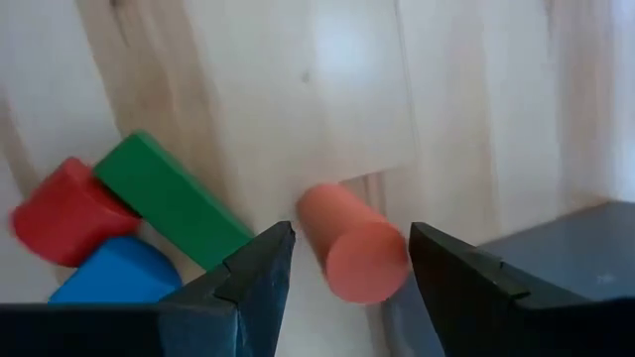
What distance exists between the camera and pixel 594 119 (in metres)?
0.19

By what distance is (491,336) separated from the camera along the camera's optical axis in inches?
2.47

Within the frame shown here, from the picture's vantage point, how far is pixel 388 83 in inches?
6.20

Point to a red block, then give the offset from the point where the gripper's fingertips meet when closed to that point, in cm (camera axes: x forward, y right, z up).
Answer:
[60,213], offset (0.9, -10.8, 0.6)

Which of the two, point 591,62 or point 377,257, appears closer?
point 377,257

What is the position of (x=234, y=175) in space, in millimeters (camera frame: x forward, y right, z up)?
(149, -40, 3)

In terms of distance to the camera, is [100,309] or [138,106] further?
[138,106]

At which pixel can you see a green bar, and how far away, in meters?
(169, 203), 0.131 meters

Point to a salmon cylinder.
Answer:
(352, 242)

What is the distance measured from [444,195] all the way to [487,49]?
0.08 metres

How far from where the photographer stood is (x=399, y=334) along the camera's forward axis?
7.22 inches

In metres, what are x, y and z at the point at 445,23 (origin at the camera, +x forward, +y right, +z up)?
(0.159, 0.062, 0.078)

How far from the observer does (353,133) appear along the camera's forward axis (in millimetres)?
158

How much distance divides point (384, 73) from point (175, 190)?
0.11 m

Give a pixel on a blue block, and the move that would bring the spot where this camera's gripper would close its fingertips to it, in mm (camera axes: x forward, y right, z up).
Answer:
[109,273], offset (13, -92, -17)

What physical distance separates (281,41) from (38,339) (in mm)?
134

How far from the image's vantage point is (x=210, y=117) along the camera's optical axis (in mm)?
142

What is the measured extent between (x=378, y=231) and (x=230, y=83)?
0.299ft

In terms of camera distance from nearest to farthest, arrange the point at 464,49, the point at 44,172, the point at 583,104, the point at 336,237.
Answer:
1. the point at 336,237
2. the point at 44,172
3. the point at 464,49
4. the point at 583,104

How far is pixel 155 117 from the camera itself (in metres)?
0.14

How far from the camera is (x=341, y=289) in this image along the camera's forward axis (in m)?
0.10
